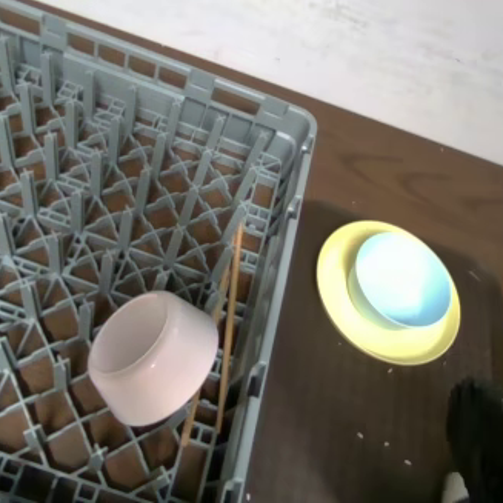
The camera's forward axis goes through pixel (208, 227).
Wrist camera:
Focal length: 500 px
What would the coordinates of the white cup be in the camera's reference frame (x right, y up, z backward), in mm?
=> (-44, -99, -396)
